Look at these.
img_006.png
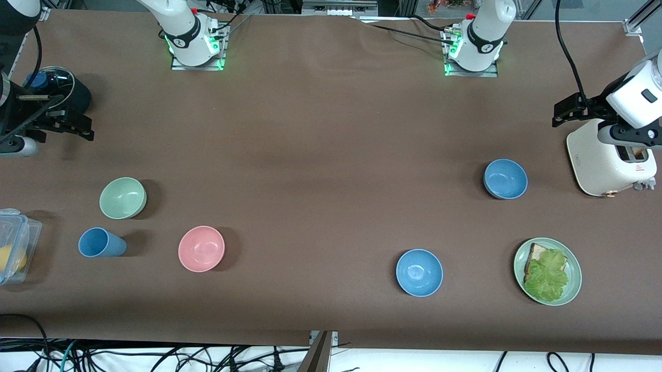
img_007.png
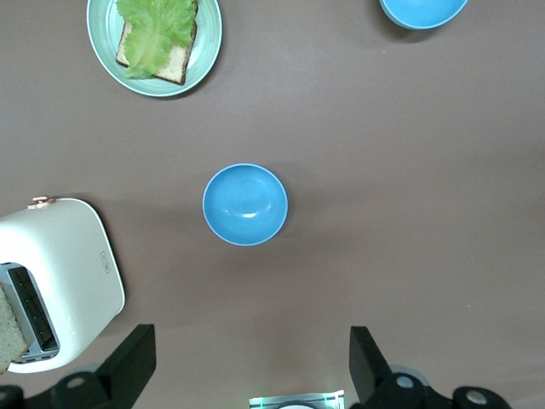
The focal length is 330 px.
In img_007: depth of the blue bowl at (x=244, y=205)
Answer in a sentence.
That's 56.5cm.
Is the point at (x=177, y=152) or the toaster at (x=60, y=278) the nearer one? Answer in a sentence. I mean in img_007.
The toaster at (x=60, y=278) is closer to the camera.
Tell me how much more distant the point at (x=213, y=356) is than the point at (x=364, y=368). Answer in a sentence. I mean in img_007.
Depth difference is 52.5cm.
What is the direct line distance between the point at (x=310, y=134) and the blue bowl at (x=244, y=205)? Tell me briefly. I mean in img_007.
Roughly 16.3cm in a straight line.
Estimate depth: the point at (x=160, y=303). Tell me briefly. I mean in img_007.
Somewhere near 62.1cm.
